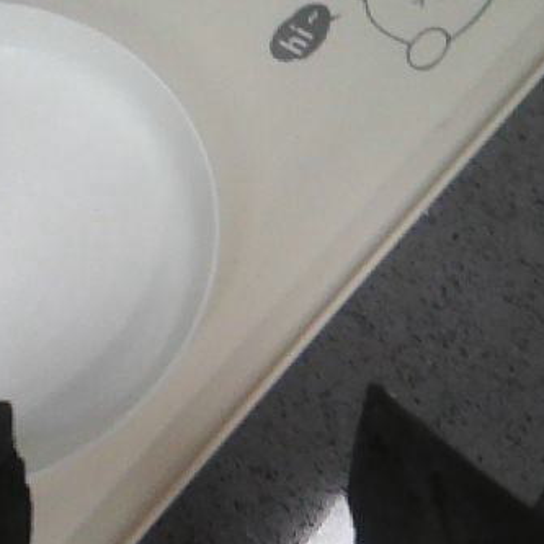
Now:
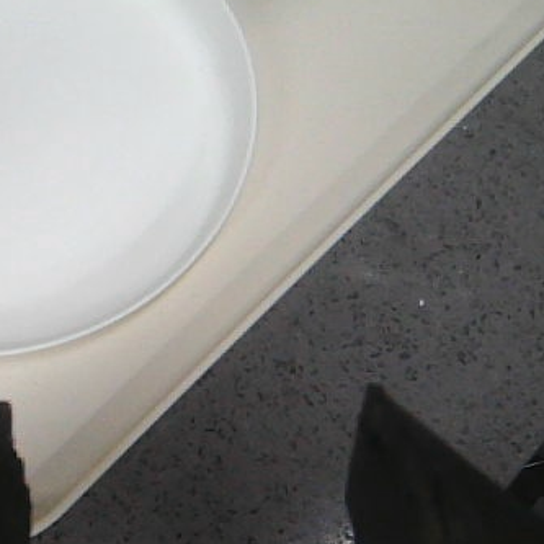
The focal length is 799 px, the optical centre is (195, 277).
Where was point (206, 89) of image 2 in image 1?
[169, 186]
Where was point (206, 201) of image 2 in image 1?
[175, 306]
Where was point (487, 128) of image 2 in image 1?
[449, 210]
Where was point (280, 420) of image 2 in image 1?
[259, 527]
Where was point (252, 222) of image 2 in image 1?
[222, 323]
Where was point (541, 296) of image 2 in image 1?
[509, 383]
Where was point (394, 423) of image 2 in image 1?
on the gripper
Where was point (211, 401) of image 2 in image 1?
[191, 511]
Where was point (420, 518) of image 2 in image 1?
on the gripper
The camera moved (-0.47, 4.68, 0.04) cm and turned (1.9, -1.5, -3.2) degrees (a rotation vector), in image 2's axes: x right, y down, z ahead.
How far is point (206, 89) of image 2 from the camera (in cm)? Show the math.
Match in image 1: (169, 186)
Lens distortion: small
With the camera's turn undone = (169, 186) rotated by (-1.9, 1.5, 3.2) degrees = (194, 212)
Shift in y = 212 − 89 = 123 px
Pixels from centre = 212 − 277 = -65 px
Depth = (focal length × move down − pixels from centre × move ahead) ÷ shift = (799 × 4.68 − (-65) × 0.04) ÷ 123 = (3739.32 − (-2.6)) ÷ 123 = 3741.92 ÷ 123 = 30.4 cm
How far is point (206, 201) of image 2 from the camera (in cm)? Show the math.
Match in image 1: (175, 306)
Lens distortion: small
With the camera's turn undone = (175, 306) rotated by (-1.9, 1.5, 3.2) degrees = (194, 332)
Shift in y = 332 − 201 = 131 px
Pixels from centre = 332 − 277 = 55 px
Depth = (focal length × move down − pixels from centre × move ahead) ÷ shift = (799 × 4.68 − 55 × 0.04) ÷ 131 = (3739.32 − 2.2) ÷ 131 = 3737.12 ÷ 131 = 28.5 cm
